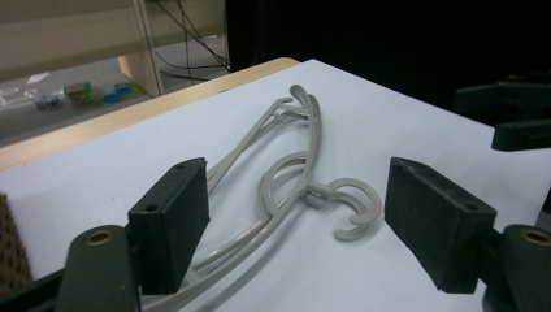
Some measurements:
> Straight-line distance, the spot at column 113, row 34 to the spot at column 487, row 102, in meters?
1.644 m.
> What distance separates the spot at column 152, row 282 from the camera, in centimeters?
7.2 cm.
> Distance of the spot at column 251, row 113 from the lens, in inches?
19.5 in.
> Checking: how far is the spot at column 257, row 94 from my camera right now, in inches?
21.8 in.
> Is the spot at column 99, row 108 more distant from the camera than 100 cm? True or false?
True.
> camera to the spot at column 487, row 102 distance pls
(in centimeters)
28.8 cm.
